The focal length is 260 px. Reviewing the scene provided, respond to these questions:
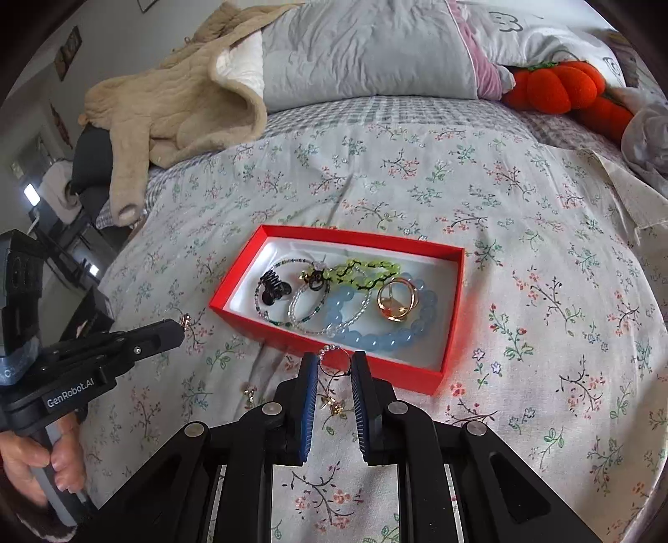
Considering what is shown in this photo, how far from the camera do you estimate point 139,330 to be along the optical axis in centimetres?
13.4

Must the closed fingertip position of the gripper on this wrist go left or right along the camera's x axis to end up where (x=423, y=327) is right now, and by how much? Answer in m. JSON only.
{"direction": "right", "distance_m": 0.055}

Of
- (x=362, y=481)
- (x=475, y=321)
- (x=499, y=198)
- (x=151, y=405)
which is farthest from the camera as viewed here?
(x=499, y=198)

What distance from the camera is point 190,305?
10.78 inches

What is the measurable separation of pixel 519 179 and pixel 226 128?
0.686 metres

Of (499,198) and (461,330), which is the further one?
(499,198)

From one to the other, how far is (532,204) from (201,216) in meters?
0.524

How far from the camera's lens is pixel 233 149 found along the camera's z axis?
0.431m

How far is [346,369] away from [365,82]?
2.151 feet

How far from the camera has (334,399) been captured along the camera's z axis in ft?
0.590

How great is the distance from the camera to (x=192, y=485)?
4.5 cm

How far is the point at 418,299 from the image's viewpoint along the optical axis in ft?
0.534

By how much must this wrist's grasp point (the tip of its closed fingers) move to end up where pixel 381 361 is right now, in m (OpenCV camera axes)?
(0.024, 0.000, 0.005)

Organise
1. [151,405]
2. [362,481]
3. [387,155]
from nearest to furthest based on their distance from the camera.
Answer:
[362,481], [151,405], [387,155]

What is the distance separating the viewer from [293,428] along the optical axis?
0.073 meters

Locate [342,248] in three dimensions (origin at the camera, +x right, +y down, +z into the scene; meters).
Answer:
(0.006, -0.037, 0.204)

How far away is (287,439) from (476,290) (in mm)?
192

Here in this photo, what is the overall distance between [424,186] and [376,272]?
203mm

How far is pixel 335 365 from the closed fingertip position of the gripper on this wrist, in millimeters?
58

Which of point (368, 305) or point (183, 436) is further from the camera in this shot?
point (368, 305)

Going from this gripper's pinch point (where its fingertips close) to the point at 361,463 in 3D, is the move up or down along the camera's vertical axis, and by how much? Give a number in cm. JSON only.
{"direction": "down", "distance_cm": 8.0}

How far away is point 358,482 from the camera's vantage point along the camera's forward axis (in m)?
0.142

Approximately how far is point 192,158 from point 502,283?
0.755m

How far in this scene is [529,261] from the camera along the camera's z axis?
19.7 cm

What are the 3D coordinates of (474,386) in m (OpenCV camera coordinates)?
(0.100, 0.067, 0.158)

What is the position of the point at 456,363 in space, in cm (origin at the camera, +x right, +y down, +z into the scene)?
(8.9, 5.1, 17.0)

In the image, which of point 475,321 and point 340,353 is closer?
point 340,353
